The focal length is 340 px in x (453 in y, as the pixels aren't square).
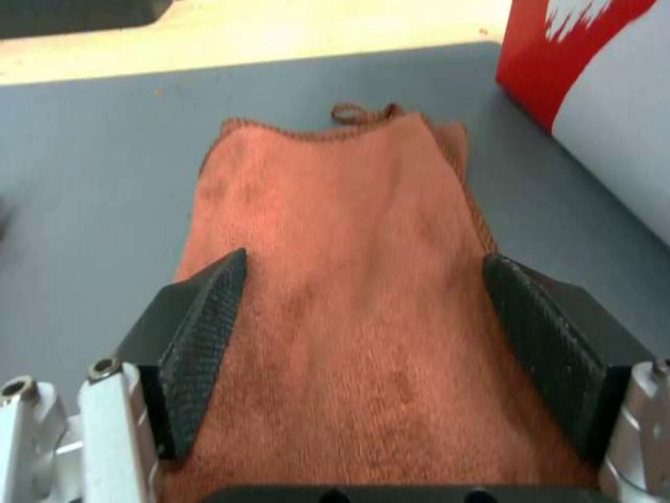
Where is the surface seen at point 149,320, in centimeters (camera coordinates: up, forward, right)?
(-1.4, 9.1, -5.0)

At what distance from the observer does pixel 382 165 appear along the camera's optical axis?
179mm

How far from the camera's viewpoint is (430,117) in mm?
238

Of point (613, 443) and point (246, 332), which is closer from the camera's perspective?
point (613, 443)

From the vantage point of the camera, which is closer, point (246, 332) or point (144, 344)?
point (144, 344)

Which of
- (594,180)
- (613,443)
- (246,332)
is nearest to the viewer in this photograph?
(613,443)

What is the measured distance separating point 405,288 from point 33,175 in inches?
9.67

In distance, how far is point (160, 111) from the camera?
10.69 inches

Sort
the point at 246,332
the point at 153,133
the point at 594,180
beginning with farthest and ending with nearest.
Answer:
1. the point at 153,133
2. the point at 594,180
3. the point at 246,332

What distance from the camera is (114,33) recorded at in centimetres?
41.8

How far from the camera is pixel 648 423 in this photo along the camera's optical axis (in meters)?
0.070

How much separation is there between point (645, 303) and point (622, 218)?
0.046 metres

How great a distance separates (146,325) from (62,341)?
8.0 centimetres

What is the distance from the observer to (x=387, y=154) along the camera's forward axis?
0.606ft

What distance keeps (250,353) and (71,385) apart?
7.0 cm

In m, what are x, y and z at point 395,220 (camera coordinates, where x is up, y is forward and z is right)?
(0.010, 0.149, 0.026)

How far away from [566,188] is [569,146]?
23mm

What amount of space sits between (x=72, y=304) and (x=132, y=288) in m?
0.025

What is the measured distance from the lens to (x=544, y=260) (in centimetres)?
15.0

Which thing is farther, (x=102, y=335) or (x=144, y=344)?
(x=102, y=335)

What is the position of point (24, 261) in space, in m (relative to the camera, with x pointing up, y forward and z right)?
(-0.004, 0.169, -0.156)

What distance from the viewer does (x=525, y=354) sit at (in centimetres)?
10.8

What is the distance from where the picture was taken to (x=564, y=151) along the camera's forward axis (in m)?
0.202
